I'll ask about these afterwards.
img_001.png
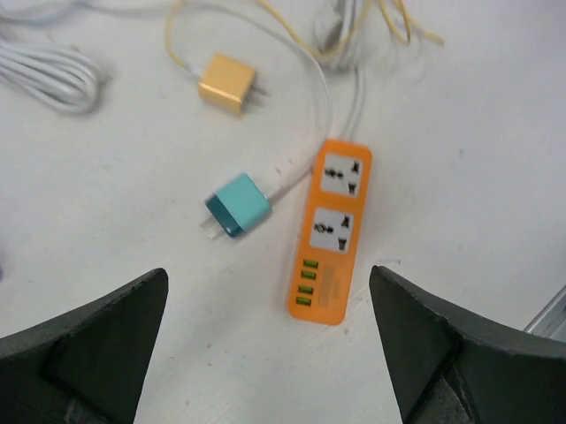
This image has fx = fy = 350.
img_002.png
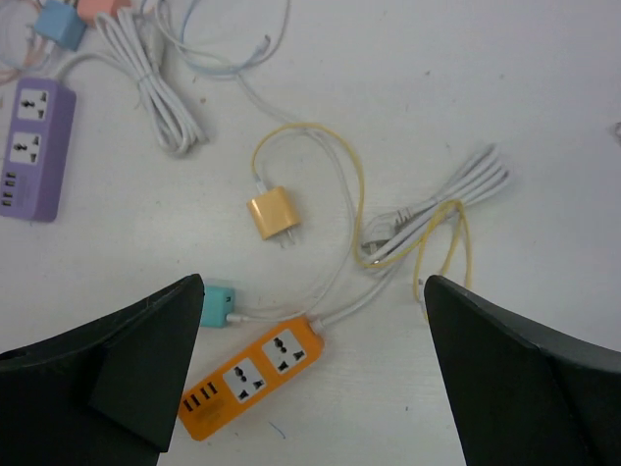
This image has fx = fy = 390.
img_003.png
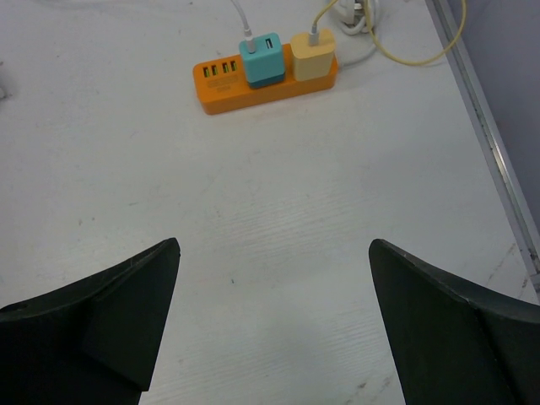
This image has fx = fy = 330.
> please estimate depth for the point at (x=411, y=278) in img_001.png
around 31.3 cm
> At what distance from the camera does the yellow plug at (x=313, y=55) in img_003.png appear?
around 31.7 cm
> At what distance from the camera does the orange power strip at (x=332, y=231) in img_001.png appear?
around 28.5 cm
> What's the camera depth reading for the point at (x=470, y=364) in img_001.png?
around 7.0 cm
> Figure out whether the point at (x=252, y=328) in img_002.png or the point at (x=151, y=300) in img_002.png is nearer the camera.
the point at (x=151, y=300) in img_002.png
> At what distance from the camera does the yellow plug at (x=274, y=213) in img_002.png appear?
around 38.6 cm
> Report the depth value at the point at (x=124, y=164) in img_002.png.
around 44.2 cm
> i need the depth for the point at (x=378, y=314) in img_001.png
around 13.6 cm
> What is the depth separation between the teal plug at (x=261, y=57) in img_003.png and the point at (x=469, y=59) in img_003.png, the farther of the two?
around 9.2 cm
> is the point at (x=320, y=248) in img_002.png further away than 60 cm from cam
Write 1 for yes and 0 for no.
0
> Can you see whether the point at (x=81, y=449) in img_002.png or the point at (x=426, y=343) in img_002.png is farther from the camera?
the point at (x=426, y=343) in img_002.png
